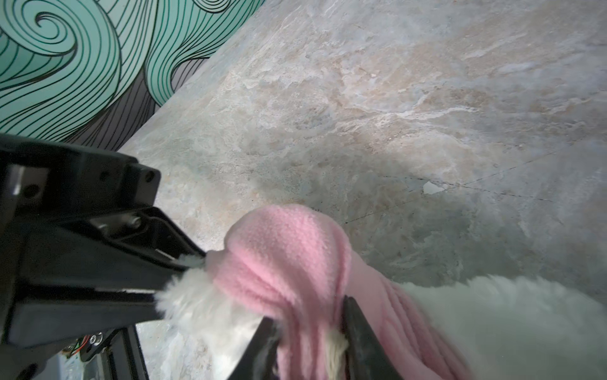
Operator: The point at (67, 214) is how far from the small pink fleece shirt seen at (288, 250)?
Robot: 10.2 cm
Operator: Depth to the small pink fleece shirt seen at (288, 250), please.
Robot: 9.6 cm
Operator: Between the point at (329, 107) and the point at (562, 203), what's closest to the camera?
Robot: the point at (562, 203)
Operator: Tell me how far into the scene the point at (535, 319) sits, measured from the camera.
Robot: 17.8 cm
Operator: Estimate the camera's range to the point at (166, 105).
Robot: 50.0 cm
